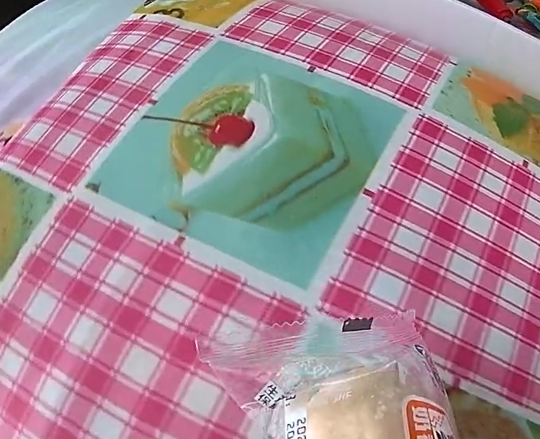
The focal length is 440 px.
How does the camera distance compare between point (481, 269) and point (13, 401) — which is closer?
point (13, 401)

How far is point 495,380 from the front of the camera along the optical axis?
0.148 m

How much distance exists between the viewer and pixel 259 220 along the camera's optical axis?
0.612 ft

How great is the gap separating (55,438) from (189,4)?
0.255 meters

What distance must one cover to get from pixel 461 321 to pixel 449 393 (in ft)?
0.104

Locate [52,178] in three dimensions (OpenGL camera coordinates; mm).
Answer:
(-106, 26, -199)

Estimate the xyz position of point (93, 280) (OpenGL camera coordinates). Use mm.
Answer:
(-73, -20, -171)

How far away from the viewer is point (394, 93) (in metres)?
0.227

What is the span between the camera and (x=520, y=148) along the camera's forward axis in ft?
0.699

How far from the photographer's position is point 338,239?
18.2 centimetres

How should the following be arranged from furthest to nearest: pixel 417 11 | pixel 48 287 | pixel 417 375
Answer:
pixel 417 11 → pixel 48 287 → pixel 417 375

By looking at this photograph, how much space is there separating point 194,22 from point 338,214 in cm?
16.2

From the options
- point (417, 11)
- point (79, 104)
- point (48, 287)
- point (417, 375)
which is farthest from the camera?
point (417, 11)

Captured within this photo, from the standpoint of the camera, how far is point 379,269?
175 mm

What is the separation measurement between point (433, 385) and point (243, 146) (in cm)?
14.1

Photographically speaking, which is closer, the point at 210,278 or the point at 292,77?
the point at 210,278

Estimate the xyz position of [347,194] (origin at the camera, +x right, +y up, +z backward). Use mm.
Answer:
(34, 11, -194)

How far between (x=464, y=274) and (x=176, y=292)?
11.9cm

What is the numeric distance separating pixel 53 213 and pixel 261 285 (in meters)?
0.104

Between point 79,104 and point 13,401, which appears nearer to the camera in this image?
point 13,401

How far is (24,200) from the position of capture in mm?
193

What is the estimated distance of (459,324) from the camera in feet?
0.532

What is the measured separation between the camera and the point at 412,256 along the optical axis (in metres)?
0.179
